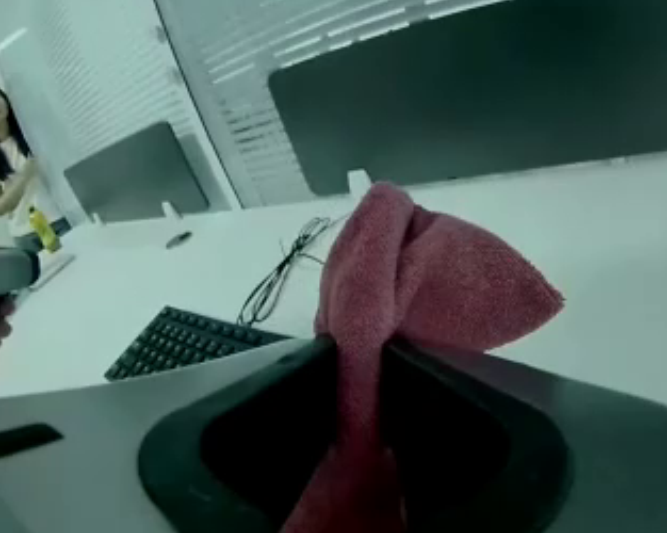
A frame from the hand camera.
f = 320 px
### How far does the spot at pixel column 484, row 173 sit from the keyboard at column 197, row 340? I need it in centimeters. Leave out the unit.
44.1

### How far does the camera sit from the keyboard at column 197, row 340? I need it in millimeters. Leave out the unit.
366

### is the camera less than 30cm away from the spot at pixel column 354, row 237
yep

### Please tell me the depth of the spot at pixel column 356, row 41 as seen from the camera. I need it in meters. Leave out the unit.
0.368

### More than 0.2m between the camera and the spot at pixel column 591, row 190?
yep

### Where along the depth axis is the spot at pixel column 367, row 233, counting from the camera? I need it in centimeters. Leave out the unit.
11.9

